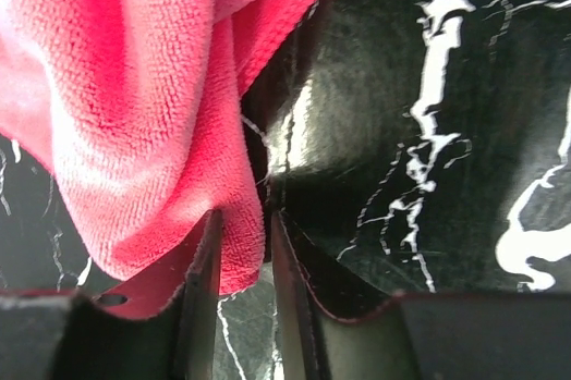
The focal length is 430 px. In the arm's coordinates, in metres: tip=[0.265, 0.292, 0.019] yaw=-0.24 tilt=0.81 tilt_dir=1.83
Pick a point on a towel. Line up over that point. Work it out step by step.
Towel: pixel (99, 31)
Where the gripper would land: (245, 222)
Offset right in the picture ≈ -0.021 m
Offset up in the picture ≈ 0.061 m
Picture right, in the arm's axes = (cos(yaw), sin(yaw)) = (cos(-0.24), sin(-0.24)) = (0.971, -0.238)
Picture up, in the arm's axes = (-sin(yaw), cos(yaw)) = (0.238, 0.971)
Move = offset right × picture right + offset up × picture up = -0.021 × (0.971, -0.238) + 0.061 × (0.238, 0.971) = (-0.006, 0.064) m
New position = tip + move = (0.265, 0.292) + (-0.006, 0.064) = (0.259, 0.356) m
Distance to move = √((-0.006)² + 0.064²) = 0.064 m
Lined up before the move (within 0.02 m)? 0.064 ≥ 0.02, so no
